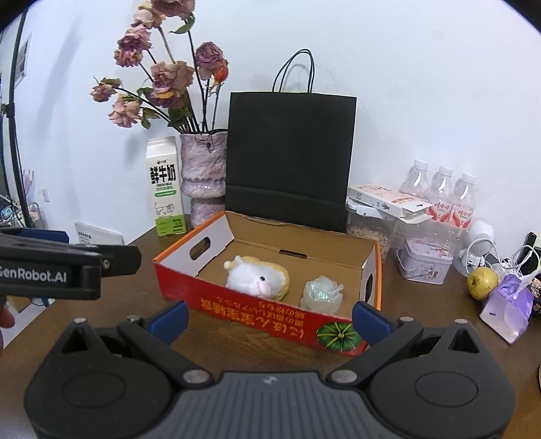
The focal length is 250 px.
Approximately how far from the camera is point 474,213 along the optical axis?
45.7 centimetres

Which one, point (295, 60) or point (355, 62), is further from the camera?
point (295, 60)

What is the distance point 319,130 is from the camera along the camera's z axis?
410mm

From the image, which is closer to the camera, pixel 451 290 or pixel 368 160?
pixel 451 290

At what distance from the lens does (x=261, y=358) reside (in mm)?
300

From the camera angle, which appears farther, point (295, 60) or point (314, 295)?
point (295, 60)

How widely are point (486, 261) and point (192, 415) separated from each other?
2.219 feet

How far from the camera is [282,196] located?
49.1 centimetres

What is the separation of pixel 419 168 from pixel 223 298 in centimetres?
45.6

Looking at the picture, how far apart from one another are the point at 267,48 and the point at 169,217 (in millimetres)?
470

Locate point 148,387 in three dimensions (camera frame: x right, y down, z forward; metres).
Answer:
(-0.029, 0.034, 0.047)

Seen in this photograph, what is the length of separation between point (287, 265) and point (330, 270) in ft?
0.280

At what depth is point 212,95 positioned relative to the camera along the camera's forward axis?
54.6cm

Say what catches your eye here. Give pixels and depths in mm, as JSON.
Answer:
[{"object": "yellow pear", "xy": [481, 282], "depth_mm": 359}, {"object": "yellow-and-white plush toy", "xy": [257, 278], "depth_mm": 309}]

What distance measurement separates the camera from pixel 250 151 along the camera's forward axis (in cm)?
47.5

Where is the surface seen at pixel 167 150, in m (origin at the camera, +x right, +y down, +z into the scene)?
(-0.232, -0.208, 0.500)

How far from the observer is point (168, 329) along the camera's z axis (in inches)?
4.08

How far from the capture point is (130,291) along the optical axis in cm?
39.3
